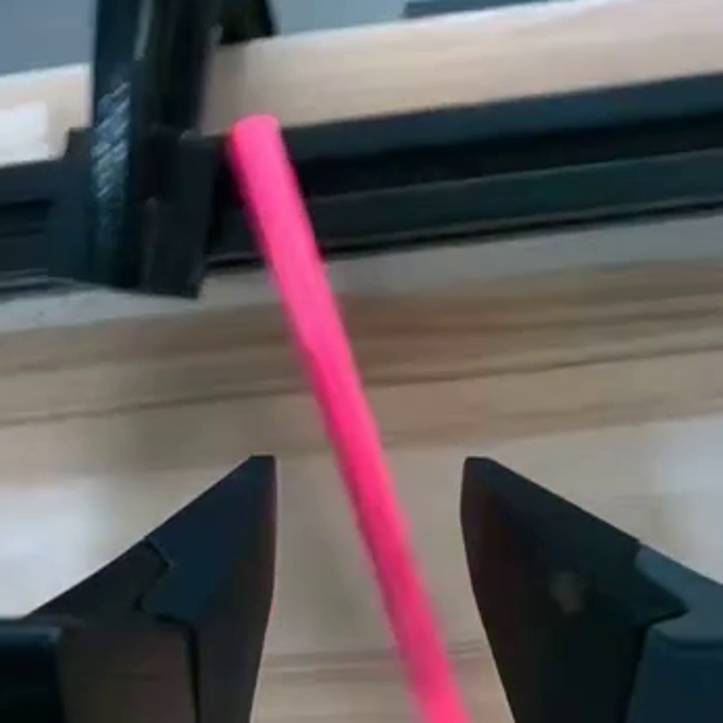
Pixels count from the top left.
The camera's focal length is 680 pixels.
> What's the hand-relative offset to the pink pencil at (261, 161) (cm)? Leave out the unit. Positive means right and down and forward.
-1.9, -5.1, 1.5
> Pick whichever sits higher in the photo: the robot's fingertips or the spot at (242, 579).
the robot's fingertips
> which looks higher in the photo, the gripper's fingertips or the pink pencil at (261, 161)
the pink pencil at (261, 161)
